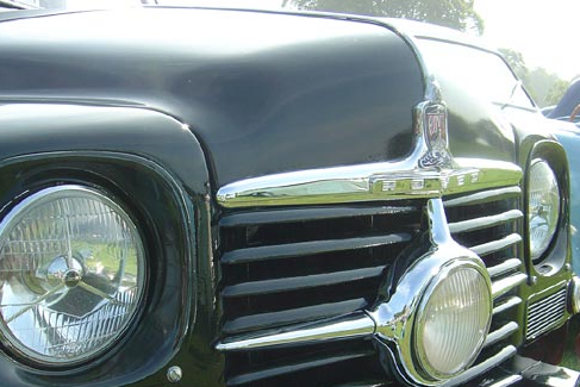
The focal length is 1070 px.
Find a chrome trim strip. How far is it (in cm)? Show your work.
Location: (367, 183)
Opposite edges: (217, 195), (519, 172)
Size in the image = sqrt((519 - 217)^2 + (195 - 172)^2) = 303 px
Real size: about 39.3 cm
Depth = focal length * real size / size in the image = 1070 * 39.3 / 303 = 138.8 cm
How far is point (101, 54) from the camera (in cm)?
144.8
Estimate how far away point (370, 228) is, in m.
1.436
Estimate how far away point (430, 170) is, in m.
1.450
